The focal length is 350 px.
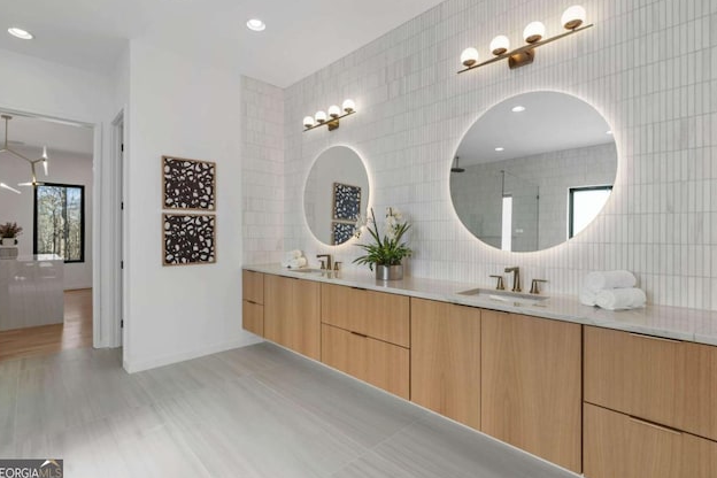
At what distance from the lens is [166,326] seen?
3.43 metres

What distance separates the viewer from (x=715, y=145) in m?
1.67

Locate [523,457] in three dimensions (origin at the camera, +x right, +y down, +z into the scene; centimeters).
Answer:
(95, 126, 204)

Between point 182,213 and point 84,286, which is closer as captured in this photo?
point 182,213

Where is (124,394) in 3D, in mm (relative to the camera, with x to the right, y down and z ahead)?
(-1845, 1228, 2780)

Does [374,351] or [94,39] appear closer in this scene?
[374,351]

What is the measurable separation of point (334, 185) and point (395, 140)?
853mm

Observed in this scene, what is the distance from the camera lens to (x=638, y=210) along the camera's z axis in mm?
1878

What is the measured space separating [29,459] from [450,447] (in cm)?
242

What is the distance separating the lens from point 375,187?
10.6ft

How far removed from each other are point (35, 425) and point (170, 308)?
130cm

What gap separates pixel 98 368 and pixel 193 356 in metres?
0.82

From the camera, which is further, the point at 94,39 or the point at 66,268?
the point at 66,268

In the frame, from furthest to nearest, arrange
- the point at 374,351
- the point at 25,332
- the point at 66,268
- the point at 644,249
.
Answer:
1. the point at 66,268
2. the point at 25,332
3. the point at 374,351
4. the point at 644,249

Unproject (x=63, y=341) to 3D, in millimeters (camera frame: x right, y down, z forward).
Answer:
(-3457, 1205, 4128)

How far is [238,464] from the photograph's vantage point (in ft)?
6.43

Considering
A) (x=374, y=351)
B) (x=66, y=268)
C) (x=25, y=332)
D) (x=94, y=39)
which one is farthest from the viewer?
(x=66, y=268)

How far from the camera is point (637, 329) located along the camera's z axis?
1.41 m

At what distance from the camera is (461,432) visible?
7.57ft

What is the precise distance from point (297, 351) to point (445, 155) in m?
2.14

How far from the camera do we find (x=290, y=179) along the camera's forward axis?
13.9 ft

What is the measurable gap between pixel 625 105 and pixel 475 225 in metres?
1.08

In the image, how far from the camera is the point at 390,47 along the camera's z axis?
3095mm
